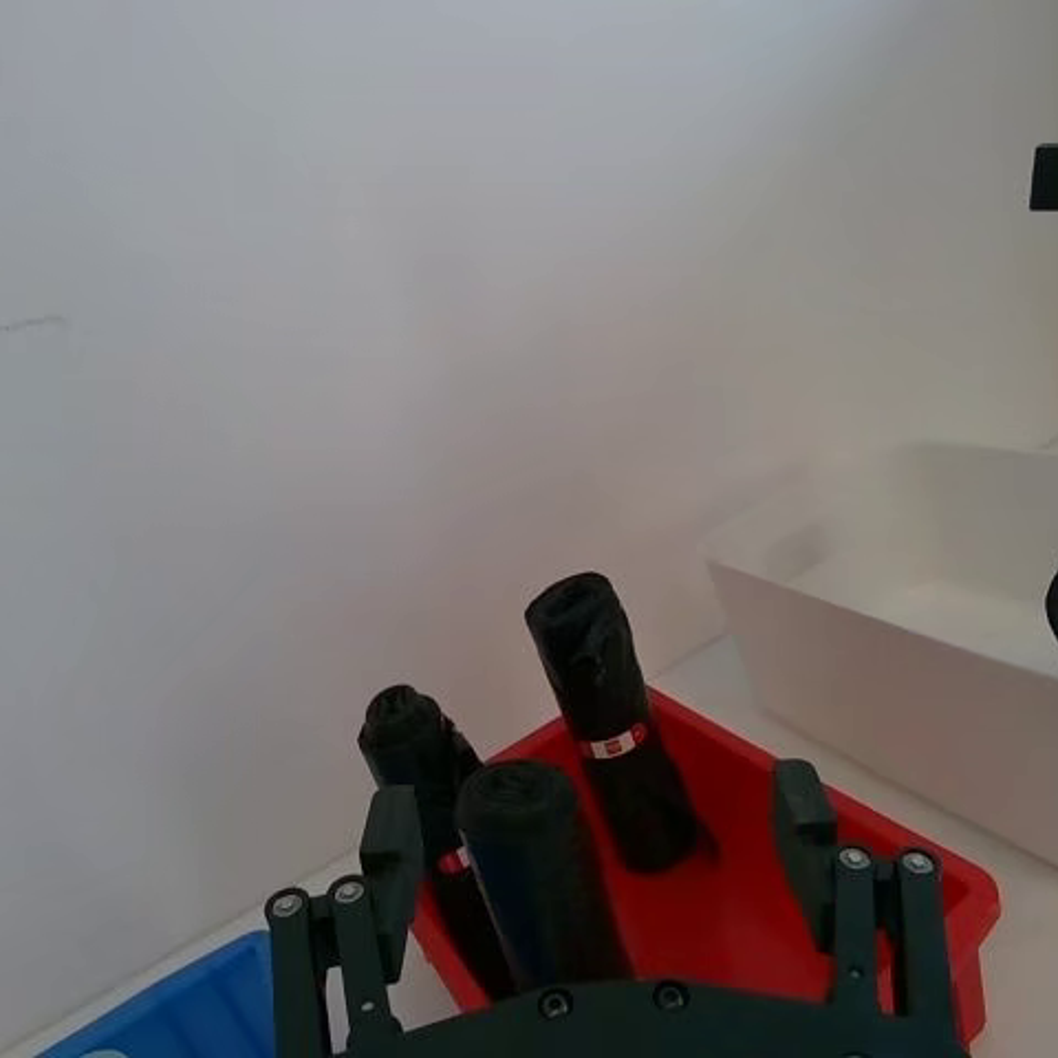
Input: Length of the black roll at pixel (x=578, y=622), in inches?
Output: 6.1 inches, roughly.
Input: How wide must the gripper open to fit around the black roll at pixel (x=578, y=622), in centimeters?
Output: Best guess: 3.9 centimeters.
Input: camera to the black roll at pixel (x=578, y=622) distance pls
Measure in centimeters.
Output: I'd say 39.1 centimeters.
